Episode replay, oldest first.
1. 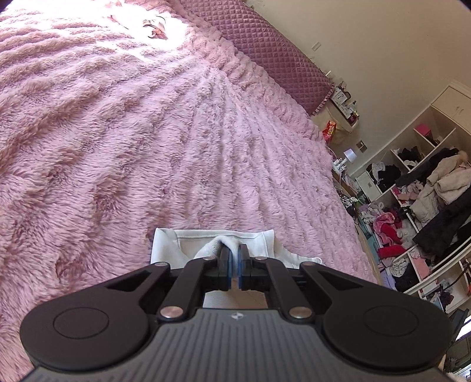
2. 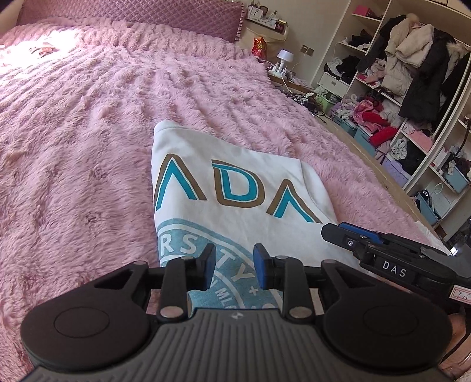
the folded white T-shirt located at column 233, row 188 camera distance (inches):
10.4
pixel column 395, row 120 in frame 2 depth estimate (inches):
57.0
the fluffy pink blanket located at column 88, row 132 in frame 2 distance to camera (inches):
11.1
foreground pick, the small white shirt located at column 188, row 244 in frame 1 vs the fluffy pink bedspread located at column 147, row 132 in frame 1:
small white shirt
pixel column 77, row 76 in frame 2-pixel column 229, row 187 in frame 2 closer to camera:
pixel column 229, row 187 in frame 2
